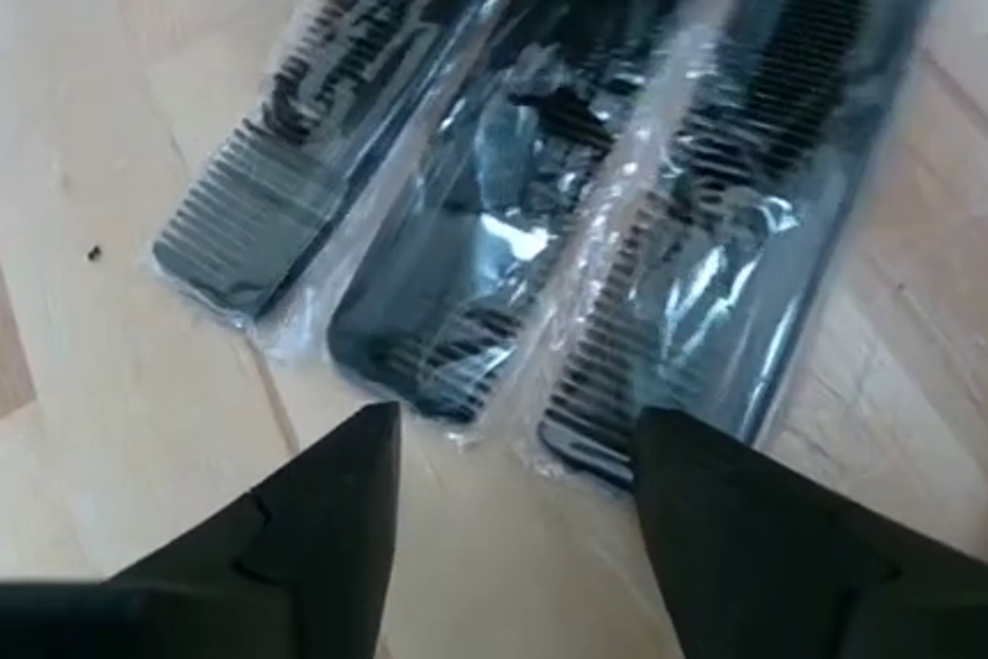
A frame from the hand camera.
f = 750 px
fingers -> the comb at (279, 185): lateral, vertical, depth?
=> Looks like 42 mm left, 27 mm up and 41 mm forward.
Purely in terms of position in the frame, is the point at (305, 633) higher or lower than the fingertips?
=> The point at (305, 633) is lower in the frame.
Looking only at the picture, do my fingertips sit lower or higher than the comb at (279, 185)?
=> The fingertips are lower in the picture.
